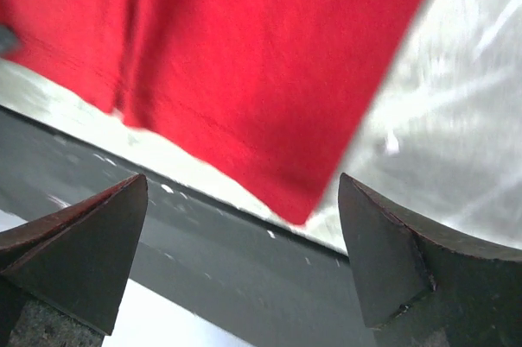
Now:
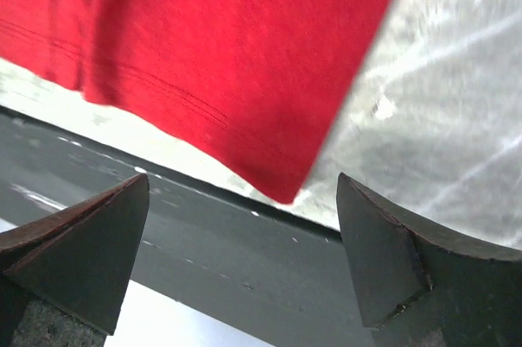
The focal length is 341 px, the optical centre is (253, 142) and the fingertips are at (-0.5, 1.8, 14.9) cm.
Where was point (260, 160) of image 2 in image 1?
[277, 184]
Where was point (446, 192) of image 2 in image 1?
[450, 220]
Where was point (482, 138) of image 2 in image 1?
[483, 174]
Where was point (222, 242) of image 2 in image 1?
[239, 260]
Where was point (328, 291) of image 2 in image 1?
[338, 311]
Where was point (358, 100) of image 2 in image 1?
[367, 137]
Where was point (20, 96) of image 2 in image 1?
[63, 117]
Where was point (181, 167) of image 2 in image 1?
[206, 189]
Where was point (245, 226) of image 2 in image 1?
[261, 246]
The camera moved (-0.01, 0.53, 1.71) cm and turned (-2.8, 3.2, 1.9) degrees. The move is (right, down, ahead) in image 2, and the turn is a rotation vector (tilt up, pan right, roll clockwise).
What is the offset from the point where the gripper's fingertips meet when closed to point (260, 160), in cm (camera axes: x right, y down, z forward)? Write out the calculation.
In image 1: (277, 184)
Lens distortion: small
Corrected for the turn = (277, 184) rotated by (2.8, -3.2, -1.9) degrees = (259, 167)
Disparity in y = 167 - 160 = 7 px, too small to triangulate
Depth ~ 17.3 cm
Right of the camera = (x - centre x) * depth / focal length = (260 - 253) * 17.3 / 341 = 0.4 cm
Down from the camera = (y - centre y) * depth / focal length = (160 - 142) * 17.3 / 341 = 0.9 cm
From the fingertips = (right, down, depth) - fingertips = (0.4, 0.9, 17.3) - (-0.5, 1.8, 14.9) = (0.9, -0.9, 2.4) cm
Between the fingers? no
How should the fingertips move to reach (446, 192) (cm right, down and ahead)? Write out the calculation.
In image 1: (450, 220)
Lens distortion: small
Corrected for the turn = (450, 220) rotated by (2.8, -3.2, -1.9) degrees = (426, 195)
Disparity in x = 426 - 446 = -20 px
Pixels from centre = 426 - 253 = 173 px
Depth = (focal length * move right - pixels from centre * move ahead) / disparity = (341 * (-0.01) - 173 * 1.71) / (-20) = (-3.41 - 295.83) / (-20) = -299.24 / (-20) = 15.0 cm
Right of the camera = (x - centre x) * depth / focal length = (446 - 253) * 15.0 / 341 = 8.5 cm
Down from the camera = (y - centre y) * depth / focal length = (192 - 142) * 15.0 / 341 = 2.2 cm
From the fingertips = (right, down, depth) - fingertips = (8.5, 2.2, 15.0) - (-0.5, 1.8, 14.9) = (9.0, 0.4, 0.1) cm
Between the fingers? no
